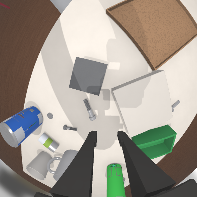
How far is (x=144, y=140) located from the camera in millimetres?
211

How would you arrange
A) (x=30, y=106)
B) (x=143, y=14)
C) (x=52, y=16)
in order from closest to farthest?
(x=143, y=14)
(x=30, y=106)
(x=52, y=16)

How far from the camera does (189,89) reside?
0.681 feet

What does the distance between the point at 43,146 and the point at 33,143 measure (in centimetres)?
4.7

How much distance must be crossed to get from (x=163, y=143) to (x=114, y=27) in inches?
14.33

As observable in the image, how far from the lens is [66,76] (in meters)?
0.222

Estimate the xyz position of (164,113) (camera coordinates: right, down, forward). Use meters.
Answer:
(0.156, 0.034, 0.195)

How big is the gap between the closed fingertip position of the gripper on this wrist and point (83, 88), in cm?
9.1

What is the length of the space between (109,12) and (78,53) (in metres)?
0.125

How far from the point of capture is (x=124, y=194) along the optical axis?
168mm

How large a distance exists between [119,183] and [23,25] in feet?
6.718

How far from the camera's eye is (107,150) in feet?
0.887

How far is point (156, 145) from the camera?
0.250 metres

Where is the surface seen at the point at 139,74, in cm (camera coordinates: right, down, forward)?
(9.5, -5.5, 21.1)

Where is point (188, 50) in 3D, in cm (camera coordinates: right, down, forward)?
(26.6, -14.2, 17.9)

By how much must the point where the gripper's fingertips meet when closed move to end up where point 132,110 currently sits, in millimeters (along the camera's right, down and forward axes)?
(62, -15, 88)

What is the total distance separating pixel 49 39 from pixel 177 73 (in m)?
0.352

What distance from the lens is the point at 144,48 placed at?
0.191m

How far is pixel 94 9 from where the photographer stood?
0.174m

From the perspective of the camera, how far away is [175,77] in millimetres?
204

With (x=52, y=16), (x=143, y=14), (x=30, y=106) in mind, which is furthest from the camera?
(x=52, y=16)

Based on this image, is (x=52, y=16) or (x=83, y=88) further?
(x=52, y=16)

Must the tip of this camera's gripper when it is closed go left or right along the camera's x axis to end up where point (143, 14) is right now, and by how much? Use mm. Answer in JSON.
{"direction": "right", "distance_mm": 102}

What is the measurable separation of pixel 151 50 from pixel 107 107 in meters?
0.176

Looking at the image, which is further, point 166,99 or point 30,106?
point 30,106
